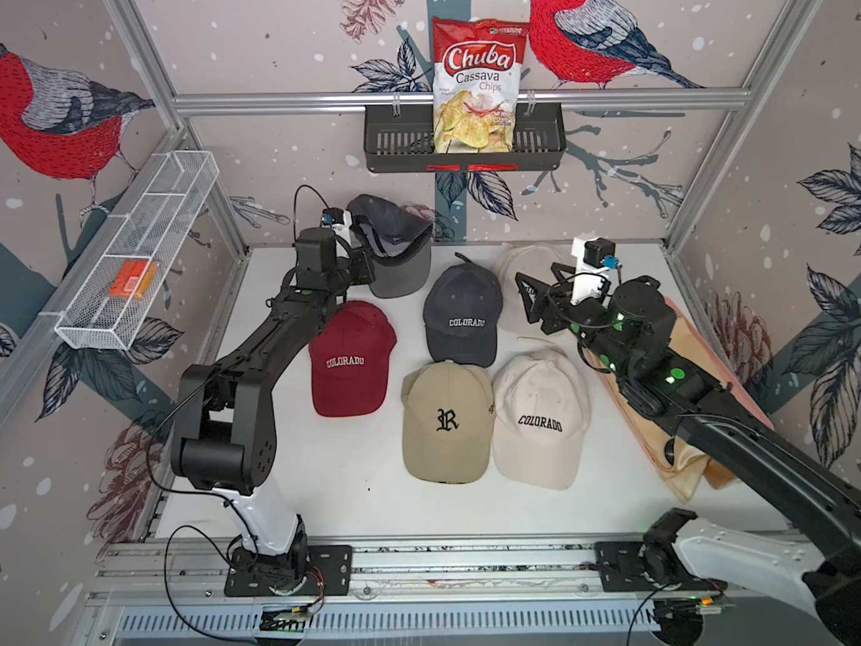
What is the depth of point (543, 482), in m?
0.83
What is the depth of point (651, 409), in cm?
52.3
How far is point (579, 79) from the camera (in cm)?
95.3
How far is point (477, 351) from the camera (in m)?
1.01
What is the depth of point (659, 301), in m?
0.53
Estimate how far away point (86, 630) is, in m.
0.71
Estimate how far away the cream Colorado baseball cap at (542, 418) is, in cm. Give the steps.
Actual span ≈ 17.9 cm
Opposite edges: (495, 418), (589, 418)
Apparent span = 589 - 495 = 94 px
Focal length ≈ 450 px
Distance = focal length · actual span / apparent span = 450 · 17.9 / 94 = 85.7 cm
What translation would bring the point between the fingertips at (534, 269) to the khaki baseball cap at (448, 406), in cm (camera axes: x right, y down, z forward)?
-13.1, 25.5, 14.2
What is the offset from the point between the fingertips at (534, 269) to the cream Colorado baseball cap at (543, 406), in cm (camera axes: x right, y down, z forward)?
5.1, 25.8, 15.4
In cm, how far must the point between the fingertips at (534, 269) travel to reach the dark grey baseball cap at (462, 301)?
27.5
